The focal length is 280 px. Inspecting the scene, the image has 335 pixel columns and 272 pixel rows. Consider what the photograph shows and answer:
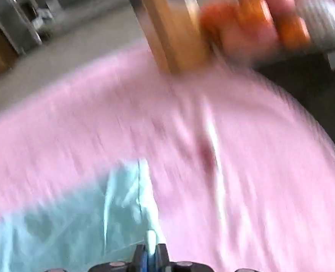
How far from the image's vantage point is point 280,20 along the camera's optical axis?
1.155 feet

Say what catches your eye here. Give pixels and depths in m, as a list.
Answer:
- garment [41,237]: 0.302 m

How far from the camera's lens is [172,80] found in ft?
1.423

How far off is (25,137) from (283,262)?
1.505 ft

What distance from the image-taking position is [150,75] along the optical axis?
18.20 inches

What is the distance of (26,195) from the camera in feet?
1.200

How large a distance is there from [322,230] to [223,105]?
0.197 meters

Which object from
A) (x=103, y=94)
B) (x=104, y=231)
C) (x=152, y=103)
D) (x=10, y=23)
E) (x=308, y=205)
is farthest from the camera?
(x=10, y=23)

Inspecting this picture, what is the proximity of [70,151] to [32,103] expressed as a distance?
0.233m

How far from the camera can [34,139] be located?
45.8 centimetres

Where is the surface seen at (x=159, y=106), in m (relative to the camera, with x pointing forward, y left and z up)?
(0.400, 0.010, 0.042)

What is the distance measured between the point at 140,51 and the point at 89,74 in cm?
11.1

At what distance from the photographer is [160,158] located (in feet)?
1.090

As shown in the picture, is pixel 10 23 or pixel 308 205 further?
pixel 10 23

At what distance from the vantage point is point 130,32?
5.489 feet

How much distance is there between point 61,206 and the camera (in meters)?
0.327

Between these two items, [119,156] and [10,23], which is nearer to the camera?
[119,156]

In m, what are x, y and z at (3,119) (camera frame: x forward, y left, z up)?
(0.564, 0.367, 0.051)
